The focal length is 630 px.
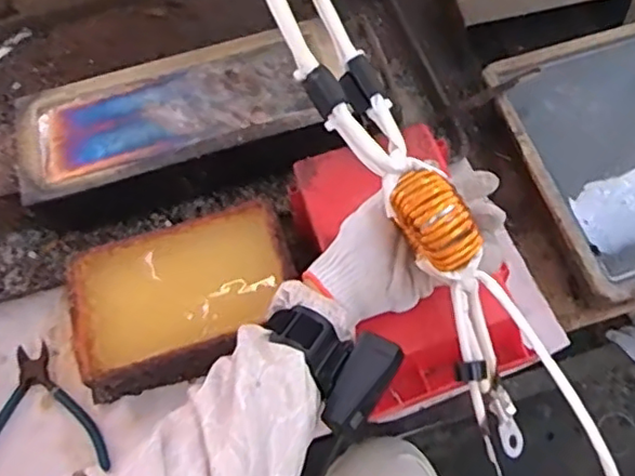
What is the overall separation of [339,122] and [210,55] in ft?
1.073

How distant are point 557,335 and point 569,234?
9.7 centimetres

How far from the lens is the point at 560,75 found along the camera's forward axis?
2.212 ft

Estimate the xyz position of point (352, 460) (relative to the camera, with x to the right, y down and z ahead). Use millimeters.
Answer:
(36, 222, 638)

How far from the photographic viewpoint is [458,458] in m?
1.359

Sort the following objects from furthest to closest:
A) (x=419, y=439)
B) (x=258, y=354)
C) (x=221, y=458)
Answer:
(x=419, y=439), (x=258, y=354), (x=221, y=458)

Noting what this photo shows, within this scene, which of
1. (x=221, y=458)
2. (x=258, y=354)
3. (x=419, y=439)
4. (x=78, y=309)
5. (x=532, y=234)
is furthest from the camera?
(x=419, y=439)

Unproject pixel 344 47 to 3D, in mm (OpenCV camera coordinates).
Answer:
(20, -140, 457)

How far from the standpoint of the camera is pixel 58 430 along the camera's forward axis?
0.634 m

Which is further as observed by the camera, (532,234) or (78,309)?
(532,234)

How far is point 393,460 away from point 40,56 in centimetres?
66.9

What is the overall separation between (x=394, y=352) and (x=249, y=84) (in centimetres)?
37.3

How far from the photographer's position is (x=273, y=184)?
711mm

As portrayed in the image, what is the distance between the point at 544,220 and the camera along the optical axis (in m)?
0.664

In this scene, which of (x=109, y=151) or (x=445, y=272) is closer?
(x=445, y=272)

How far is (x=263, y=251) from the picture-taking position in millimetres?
614

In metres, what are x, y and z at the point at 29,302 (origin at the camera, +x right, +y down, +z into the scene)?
(-0.298, 0.067, 0.696)

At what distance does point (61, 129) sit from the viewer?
2.252 ft

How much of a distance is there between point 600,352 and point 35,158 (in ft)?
3.536

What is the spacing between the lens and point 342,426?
42.3 centimetres

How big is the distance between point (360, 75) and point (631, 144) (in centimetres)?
37.1

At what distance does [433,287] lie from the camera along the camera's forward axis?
50.0 cm

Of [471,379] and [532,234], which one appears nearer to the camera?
[471,379]
